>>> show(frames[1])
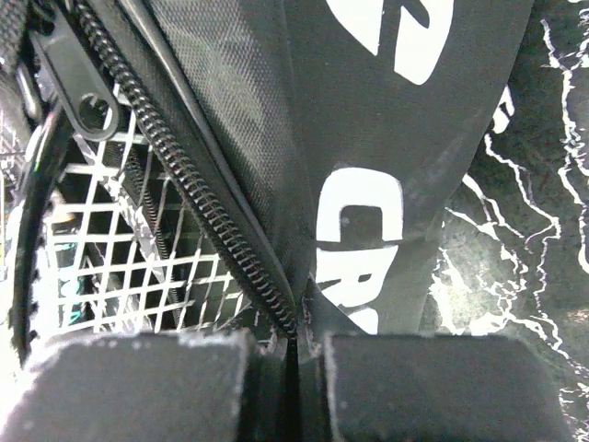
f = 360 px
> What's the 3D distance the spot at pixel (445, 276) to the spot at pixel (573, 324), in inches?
Approximately 3.1 inches.
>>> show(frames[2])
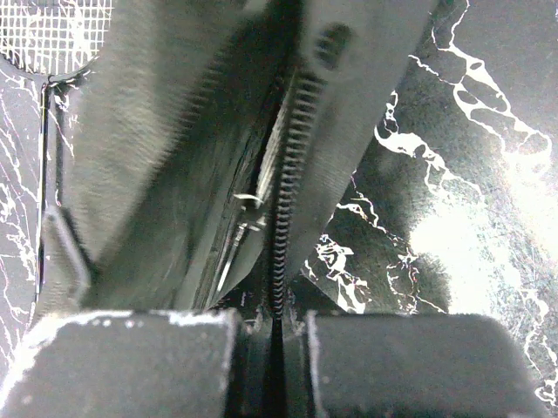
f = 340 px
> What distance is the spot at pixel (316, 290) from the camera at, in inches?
Approximately 3.8 inches.
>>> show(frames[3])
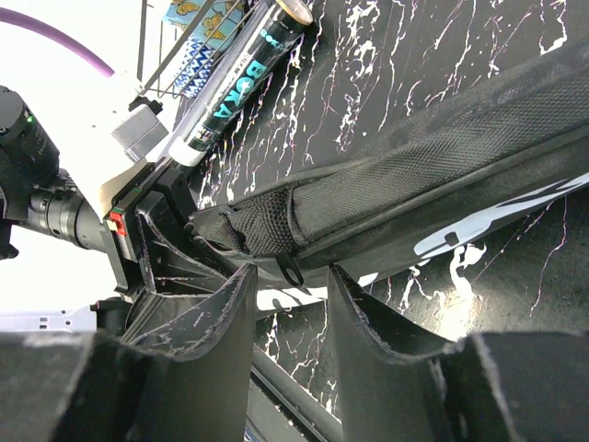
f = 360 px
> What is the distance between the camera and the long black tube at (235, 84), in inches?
Approximately 20.4 inches.
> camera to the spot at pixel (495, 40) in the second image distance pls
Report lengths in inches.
Approximately 8.3 inches.
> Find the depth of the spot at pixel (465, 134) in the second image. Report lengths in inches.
Approximately 8.8 inches.
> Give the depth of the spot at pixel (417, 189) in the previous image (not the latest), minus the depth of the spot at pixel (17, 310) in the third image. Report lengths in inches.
-9.6 inches.
